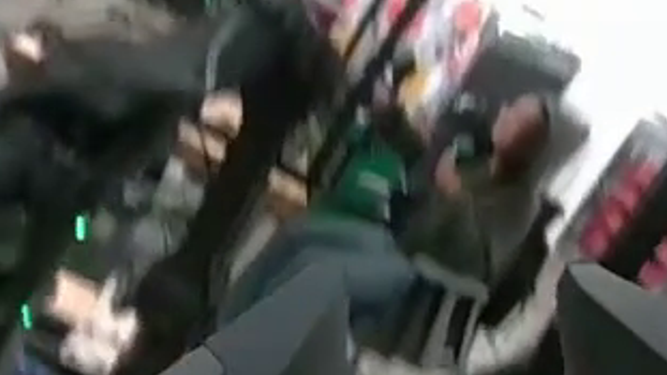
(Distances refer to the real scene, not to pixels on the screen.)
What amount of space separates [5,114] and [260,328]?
0.32 metres

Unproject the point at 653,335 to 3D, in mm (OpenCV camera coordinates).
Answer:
(35, 16, 74)

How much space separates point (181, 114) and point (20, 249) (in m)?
0.11

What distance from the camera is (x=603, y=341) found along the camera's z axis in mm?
83

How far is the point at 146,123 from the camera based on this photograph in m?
0.37

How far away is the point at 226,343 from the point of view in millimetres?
77

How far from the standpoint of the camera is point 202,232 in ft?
2.16

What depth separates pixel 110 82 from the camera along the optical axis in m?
0.36

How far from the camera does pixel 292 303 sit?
87 millimetres

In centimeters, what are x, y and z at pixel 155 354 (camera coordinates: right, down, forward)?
(-17.3, 16.4, 70.1)

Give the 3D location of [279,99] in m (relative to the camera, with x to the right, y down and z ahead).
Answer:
(-0.044, -0.074, 0.592)

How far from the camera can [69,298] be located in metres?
0.76

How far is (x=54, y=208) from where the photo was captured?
35.4cm

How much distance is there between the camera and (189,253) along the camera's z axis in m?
0.67
